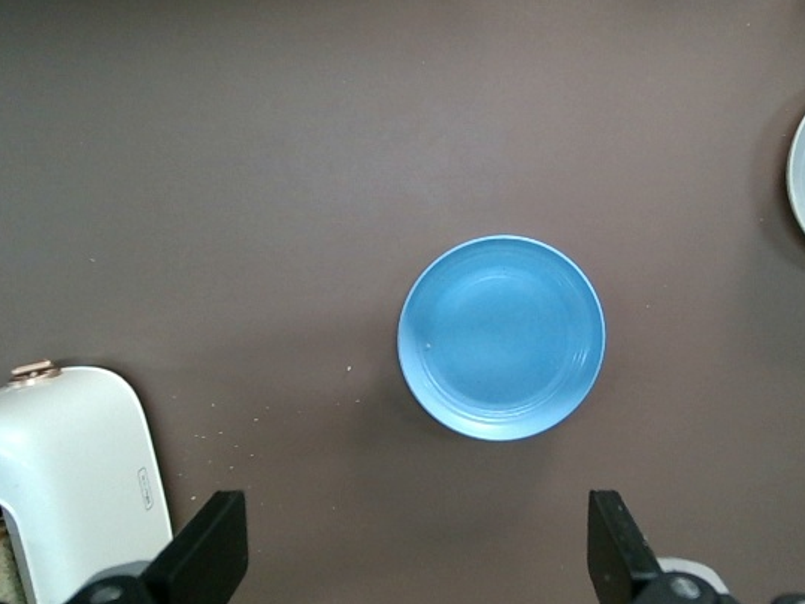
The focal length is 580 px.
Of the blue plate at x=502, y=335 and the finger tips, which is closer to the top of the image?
The blue plate at x=502, y=335 is nearer the top of the image than the finger tips.
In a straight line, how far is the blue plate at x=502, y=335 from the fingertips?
Estimated at 40.6 cm.
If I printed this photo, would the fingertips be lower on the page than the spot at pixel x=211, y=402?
Yes.
